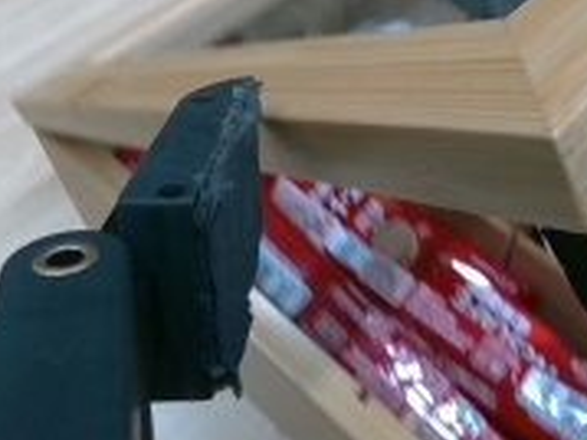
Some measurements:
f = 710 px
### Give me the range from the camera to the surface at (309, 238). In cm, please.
23 cm

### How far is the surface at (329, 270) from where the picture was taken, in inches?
9 in

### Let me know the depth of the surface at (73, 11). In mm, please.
400 mm

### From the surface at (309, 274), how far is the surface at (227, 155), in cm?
13 cm

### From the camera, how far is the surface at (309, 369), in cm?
20 cm

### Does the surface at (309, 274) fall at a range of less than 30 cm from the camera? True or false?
True

